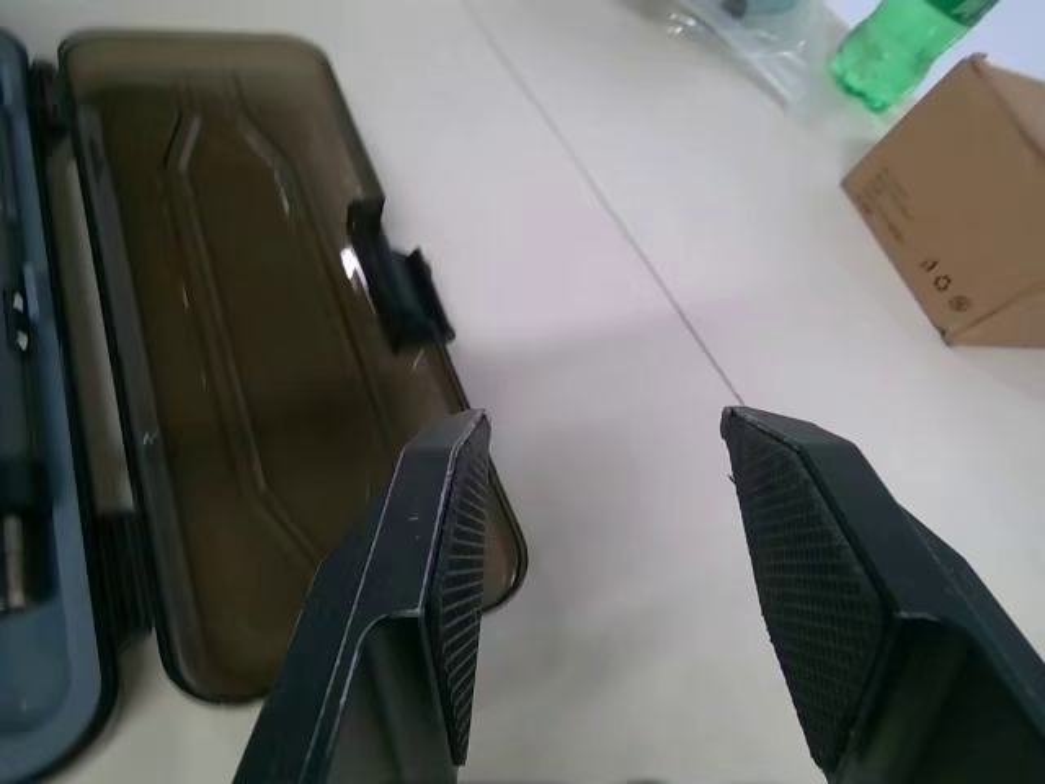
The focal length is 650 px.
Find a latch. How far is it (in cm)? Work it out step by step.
Pixel: (392, 285)
Endpoints: (367, 198), (423, 345)
Size in the image = sqrt((423 - 367)^2 + (345 - 198)^2) = 157 px
Actual size: about 4.8 cm
Depth = focal length * actual size / size in the image = 650 * 4.8 / 157 = 19.9 cm
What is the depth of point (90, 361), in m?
0.15
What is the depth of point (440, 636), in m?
0.06
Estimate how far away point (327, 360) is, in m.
0.17
